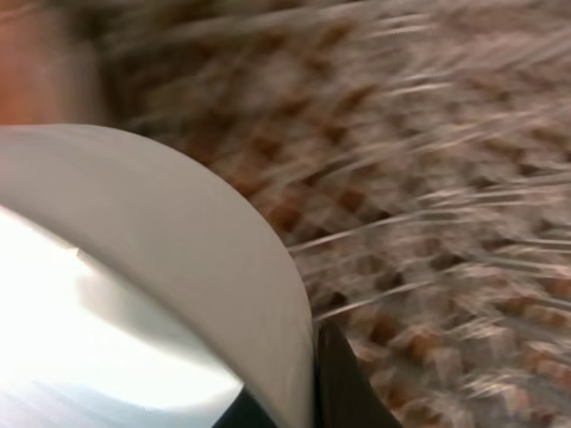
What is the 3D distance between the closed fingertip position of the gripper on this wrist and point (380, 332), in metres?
0.23

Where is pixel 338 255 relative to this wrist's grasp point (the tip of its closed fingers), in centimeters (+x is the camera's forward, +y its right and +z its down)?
(20.1, 3.5, -0.3)

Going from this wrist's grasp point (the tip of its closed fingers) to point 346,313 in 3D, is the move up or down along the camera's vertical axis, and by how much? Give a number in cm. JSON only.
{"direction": "down", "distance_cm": 4.2}

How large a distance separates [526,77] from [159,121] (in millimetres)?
312

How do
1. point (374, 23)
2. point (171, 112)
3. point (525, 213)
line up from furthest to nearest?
1. point (525, 213)
2. point (374, 23)
3. point (171, 112)

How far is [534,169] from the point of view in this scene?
1.082 ft

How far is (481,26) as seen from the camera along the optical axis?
12.78 inches

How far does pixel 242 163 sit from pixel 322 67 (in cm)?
9.8

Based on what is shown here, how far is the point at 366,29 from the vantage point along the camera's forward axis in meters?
0.30

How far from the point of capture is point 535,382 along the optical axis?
0.33 m

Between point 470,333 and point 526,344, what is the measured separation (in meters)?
0.06

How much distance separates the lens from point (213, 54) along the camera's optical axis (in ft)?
0.93

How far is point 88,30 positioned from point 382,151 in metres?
0.23

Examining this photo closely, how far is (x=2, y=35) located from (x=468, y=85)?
350 mm

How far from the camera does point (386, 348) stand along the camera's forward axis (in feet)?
0.99

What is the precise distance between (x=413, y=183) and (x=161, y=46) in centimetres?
21.6

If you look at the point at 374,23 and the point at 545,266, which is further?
the point at 545,266

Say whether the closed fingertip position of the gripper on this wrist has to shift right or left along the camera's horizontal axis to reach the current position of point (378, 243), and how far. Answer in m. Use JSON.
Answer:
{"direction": "right", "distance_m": 0.067}

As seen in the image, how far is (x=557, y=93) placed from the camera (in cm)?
33.2

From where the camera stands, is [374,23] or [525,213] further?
[525,213]

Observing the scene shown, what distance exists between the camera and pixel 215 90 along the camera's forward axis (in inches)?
11.23

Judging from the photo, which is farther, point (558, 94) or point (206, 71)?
point (558, 94)

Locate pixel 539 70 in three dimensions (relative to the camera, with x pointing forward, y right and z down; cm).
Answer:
(32.9, 22.9, -12.9)

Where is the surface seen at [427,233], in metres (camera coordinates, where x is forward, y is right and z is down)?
(0.309, 0.117, 0.016)

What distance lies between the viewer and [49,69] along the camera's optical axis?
0.28m

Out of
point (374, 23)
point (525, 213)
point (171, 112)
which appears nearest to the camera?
point (171, 112)

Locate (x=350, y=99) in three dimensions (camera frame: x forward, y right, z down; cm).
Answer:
(30.0, 5.1, -9.0)
